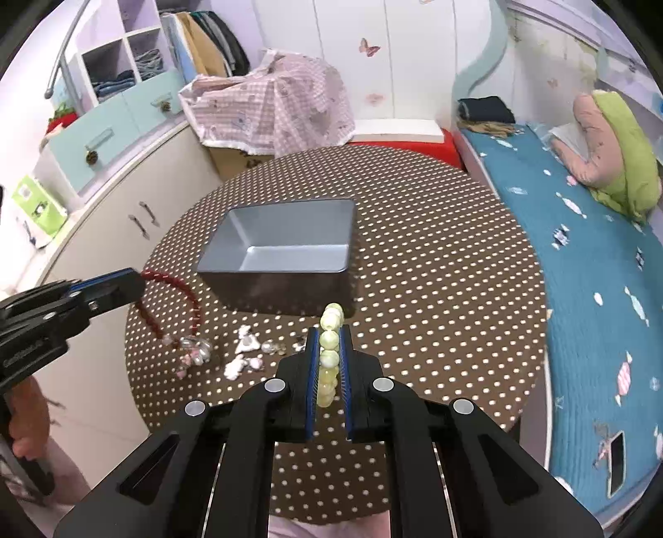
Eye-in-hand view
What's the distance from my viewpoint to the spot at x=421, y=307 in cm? About 23.2 cm.
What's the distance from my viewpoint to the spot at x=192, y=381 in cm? About 22.1 cm.
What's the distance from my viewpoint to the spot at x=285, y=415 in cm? About 6.9 cm.
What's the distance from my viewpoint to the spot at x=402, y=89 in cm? About 121.8 cm.
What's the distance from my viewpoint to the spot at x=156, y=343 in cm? About 25.6 cm.
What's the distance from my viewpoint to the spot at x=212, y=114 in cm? About 85.9 cm.
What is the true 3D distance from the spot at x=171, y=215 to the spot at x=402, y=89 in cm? About 145.5 cm.
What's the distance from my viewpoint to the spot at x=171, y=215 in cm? About 89.9 cm.
